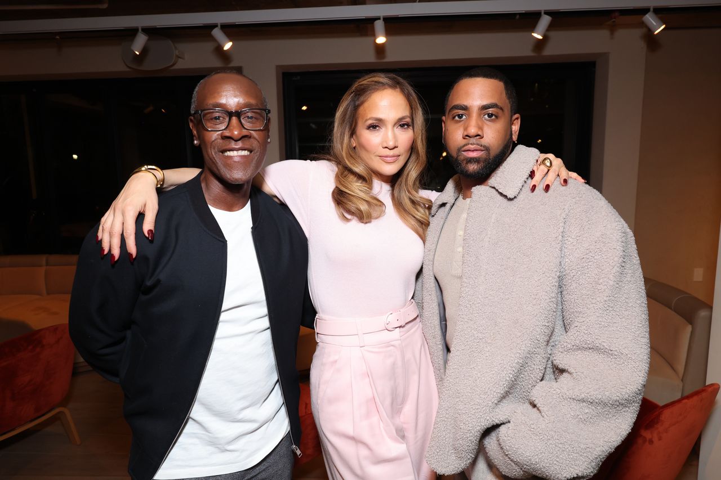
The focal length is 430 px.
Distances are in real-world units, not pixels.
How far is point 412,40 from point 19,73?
371cm

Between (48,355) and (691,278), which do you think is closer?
(48,355)

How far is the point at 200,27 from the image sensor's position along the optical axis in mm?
3686

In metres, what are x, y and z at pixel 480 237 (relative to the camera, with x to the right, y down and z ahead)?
(0.33, -0.01, 1.20)

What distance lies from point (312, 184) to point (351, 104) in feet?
1.24

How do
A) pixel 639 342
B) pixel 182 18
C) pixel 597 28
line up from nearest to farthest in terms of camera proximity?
1. pixel 639 342
2. pixel 182 18
3. pixel 597 28

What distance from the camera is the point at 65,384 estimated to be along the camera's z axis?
253 cm

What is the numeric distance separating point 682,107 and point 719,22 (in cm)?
70

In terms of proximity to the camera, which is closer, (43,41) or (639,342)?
(639,342)

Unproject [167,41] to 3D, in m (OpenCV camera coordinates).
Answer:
(-1.71, -1.76, 3.82)

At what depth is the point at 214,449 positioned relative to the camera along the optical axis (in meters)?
1.16

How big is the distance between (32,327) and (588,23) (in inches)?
207

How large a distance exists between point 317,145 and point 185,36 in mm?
1561

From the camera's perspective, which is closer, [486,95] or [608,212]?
[608,212]

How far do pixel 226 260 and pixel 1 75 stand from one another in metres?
4.58

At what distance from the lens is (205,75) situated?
14.0 feet

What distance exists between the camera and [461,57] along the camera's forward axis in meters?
3.81

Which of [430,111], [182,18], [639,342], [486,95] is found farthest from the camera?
[430,111]

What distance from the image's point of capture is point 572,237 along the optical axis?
1070mm

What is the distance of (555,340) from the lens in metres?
1.12

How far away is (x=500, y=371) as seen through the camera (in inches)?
42.0

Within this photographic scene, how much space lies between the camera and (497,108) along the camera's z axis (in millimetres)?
1303

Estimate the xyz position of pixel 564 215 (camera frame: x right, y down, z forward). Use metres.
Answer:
(0.52, -0.06, 1.10)
